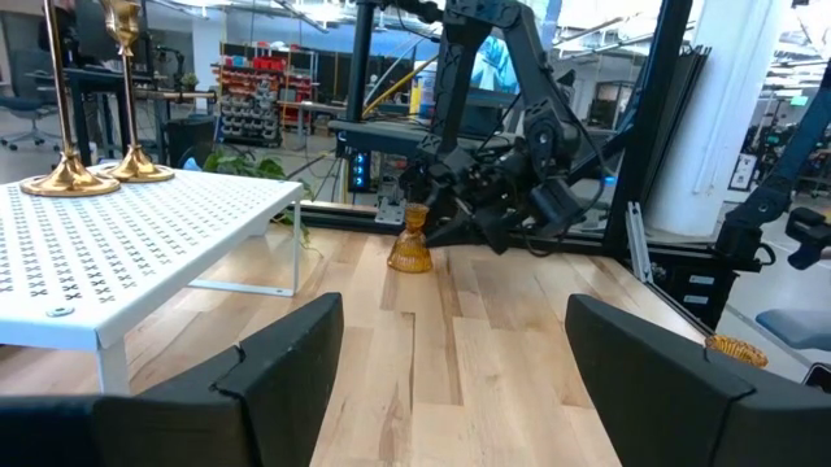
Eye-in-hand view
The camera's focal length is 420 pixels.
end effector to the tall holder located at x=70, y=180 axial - 0.284 m.
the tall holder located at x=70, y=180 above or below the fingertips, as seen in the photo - Above.
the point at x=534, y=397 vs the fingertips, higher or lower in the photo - Lower.
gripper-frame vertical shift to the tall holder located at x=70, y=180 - Down 0.027 m.
